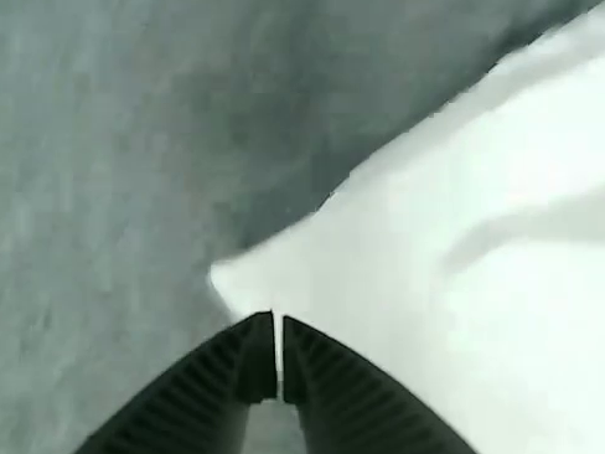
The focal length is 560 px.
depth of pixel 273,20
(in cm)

About 22.9 cm.

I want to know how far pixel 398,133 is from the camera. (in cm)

About 22.1 cm.

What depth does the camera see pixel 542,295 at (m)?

About 0.205 m.

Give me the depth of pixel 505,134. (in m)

About 0.208 m.

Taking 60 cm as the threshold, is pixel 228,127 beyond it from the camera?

No.

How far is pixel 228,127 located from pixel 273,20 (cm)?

About 4.7 cm.

